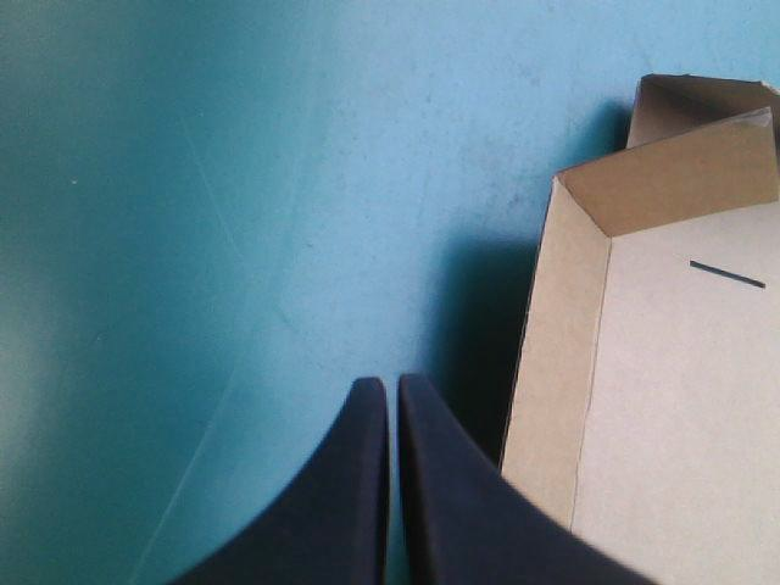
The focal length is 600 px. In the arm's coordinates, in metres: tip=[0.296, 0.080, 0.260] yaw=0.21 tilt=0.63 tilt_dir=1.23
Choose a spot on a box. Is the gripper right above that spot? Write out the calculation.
Box: pixel (658, 404)
Spot straight below the gripper: (250, 389)
Offset right in the picture ≈ 0.241 m
Offset up in the picture ≈ -0.017 m
Picture right, in the arm's axes = (cos(yaw), sin(yaw)) = (cos(0.21), sin(0.21)) = (0.978, 0.208)
Picture up, in the arm's axes = (-sin(yaw), cos(yaw)) = (-0.208, 0.978)
Move = offset right · picture right + offset up · picture up = 0.241 · (0.978, 0.208) + (-0.017) · (-0.208, 0.978) = (0.239, 0.034) m
Target = tip + move = (0.296, 0.080) + (0.239, 0.034) = (0.535, 0.114) m
Length of the move = √(0.239² + 0.034²) = 0.241 m
Lined up (within 0.02 m)? 0.241 ≥ 0.02, so no
